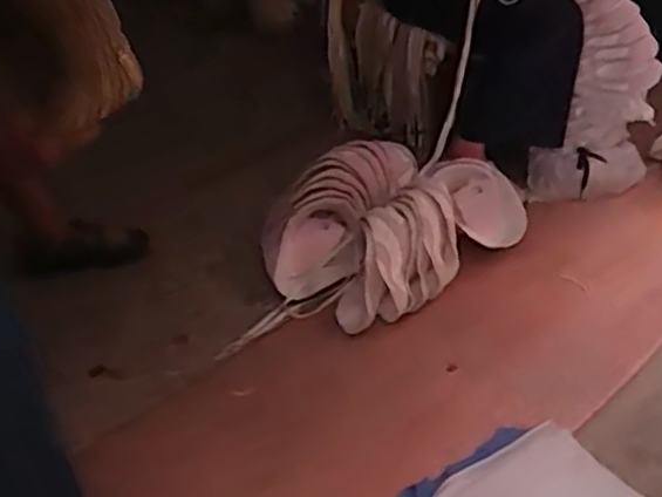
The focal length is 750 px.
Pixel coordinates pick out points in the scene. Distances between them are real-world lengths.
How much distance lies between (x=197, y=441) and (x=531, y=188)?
91.0 centimetres

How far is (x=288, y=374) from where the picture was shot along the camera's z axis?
1.29 m

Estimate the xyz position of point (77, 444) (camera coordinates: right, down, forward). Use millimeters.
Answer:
(-402, 312, 1192)

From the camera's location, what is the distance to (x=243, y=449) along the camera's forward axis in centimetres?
116.6

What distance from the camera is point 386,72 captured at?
1808 mm

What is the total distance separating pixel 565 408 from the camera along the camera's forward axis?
1.18 metres

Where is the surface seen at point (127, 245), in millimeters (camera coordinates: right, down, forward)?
(-452, -6, 1663)

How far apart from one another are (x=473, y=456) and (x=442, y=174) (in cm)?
64.1

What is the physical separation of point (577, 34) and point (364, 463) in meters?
0.96

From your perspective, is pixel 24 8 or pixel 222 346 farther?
pixel 222 346

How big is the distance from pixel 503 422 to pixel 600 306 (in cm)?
32.7

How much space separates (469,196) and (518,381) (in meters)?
0.44

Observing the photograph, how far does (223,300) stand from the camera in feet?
5.57

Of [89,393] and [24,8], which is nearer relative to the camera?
[24,8]

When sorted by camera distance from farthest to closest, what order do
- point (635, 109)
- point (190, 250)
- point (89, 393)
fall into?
point (190, 250) > point (635, 109) > point (89, 393)

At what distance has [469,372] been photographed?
124.9 cm

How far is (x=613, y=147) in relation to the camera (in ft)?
5.28

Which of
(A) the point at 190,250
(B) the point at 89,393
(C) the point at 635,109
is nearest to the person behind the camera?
(B) the point at 89,393

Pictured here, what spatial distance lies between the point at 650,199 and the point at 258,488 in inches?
42.20

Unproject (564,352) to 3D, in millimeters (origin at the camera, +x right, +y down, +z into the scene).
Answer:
(391, 174, 1260)

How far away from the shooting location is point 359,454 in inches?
44.64

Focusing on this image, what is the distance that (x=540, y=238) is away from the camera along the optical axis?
1.53m

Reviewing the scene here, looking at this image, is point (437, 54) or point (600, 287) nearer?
point (600, 287)
